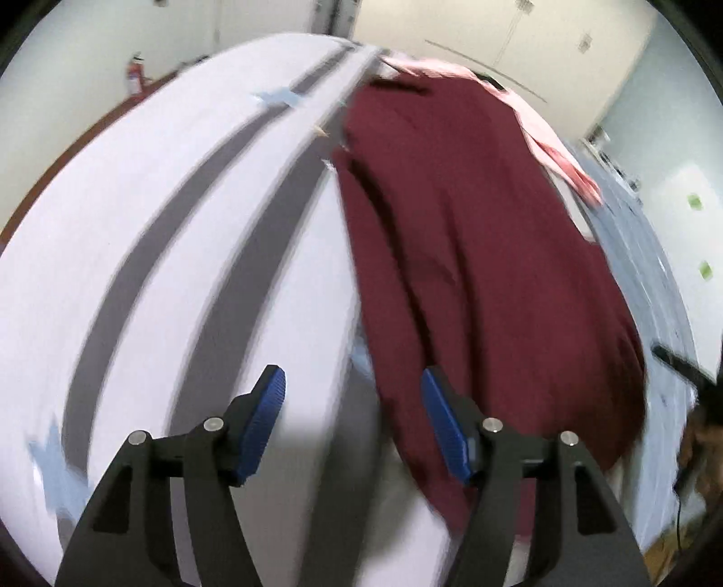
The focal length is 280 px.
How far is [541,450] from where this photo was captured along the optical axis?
6.0 centimetres

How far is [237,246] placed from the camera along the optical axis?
0.710 feet

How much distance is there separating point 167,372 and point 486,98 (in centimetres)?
61.0

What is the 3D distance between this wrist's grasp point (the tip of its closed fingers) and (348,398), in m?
0.061

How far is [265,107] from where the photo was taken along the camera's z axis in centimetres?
33.4

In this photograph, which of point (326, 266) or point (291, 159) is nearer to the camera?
point (326, 266)

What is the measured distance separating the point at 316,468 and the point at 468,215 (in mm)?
274

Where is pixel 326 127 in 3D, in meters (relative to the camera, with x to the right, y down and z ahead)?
(-0.038, -0.228, 0.328)

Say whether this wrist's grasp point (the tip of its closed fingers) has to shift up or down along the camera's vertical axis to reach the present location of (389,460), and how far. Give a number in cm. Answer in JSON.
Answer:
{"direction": "down", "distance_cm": 7.9}

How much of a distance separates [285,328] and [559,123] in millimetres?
1884

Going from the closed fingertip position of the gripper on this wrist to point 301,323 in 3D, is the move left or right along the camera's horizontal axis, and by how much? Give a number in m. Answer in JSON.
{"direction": "left", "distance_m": 0.038}

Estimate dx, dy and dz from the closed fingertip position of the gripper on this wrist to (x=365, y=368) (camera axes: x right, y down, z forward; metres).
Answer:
(0.008, 0.018, 0.062)

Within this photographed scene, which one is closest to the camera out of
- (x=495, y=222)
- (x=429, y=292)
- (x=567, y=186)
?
(x=429, y=292)

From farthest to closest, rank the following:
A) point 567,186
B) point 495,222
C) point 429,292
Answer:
point 567,186
point 495,222
point 429,292

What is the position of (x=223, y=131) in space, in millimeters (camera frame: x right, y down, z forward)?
(-173, -215, 290)

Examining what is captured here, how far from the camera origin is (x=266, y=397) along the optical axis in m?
0.091

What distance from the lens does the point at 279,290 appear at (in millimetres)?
206

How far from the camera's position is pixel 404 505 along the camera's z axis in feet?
0.489

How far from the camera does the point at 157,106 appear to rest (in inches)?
12.15

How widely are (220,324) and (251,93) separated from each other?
1.335 ft

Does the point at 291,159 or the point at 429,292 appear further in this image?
the point at 291,159

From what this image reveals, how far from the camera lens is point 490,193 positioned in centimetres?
30.5

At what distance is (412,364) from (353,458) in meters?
0.078

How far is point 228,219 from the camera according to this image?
8.94 inches

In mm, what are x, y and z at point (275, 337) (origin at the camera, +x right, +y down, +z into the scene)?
(-56, 31, 190)

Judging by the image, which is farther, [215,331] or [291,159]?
[291,159]

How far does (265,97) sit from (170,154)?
7.64 inches
